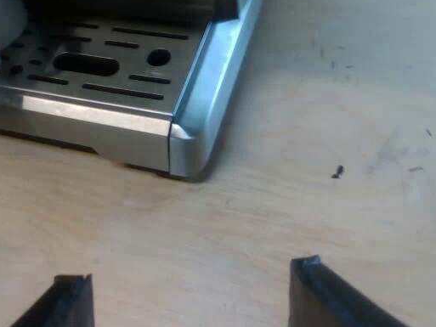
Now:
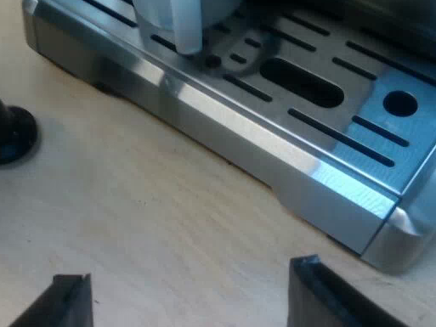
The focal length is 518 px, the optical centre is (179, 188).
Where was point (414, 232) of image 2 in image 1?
[189, 136]
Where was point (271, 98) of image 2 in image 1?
[67, 81]
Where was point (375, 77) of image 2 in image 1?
[137, 46]
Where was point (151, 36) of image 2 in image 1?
out of view
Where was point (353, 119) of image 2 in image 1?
[130, 77]
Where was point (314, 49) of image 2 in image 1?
[90, 39]
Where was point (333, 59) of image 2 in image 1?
[105, 42]
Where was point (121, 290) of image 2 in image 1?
[0, 268]
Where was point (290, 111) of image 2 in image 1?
[84, 86]
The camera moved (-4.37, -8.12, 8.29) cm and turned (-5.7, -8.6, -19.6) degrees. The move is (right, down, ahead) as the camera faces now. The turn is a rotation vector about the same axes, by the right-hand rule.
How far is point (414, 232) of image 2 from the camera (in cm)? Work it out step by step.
In image 1: (189, 136)
Lens distortion: small
Without the rotation = (189, 136) rotated by (5.7, 8.6, 19.6) degrees = (293, 103)
Disparity in y = 103 - 232 = -129 px
Pixels from centre = 103 - 188 = -85 px
Depth = (focal length * move down - pixels from centre * move ahead) / disparity = (518 * (-8.12) - (-85) * 8.29) / (-129) = (-4206.16 - (-704.65)) / (-129) = -3501.51 / (-129) = 27.1 cm
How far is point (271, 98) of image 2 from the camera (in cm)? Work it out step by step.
In image 1: (67, 81)
Lens distortion: small
Without the rotation = (67, 81) rotated by (5.7, 8.6, 19.6) degrees = (194, 10)
Disparity in y = 10 - 98 = -88 px
Pixels from centre = 10 - 188 = -178 px
Depth = (focal length * move down - pixels from centre * move ahead) / disparity = (518 * (-8.12) - (-178) * 8.29) / (-88) = (-4206.16 - (-1475.62)) / (-88) = -2730.54 / (-88) = 31.0 cm
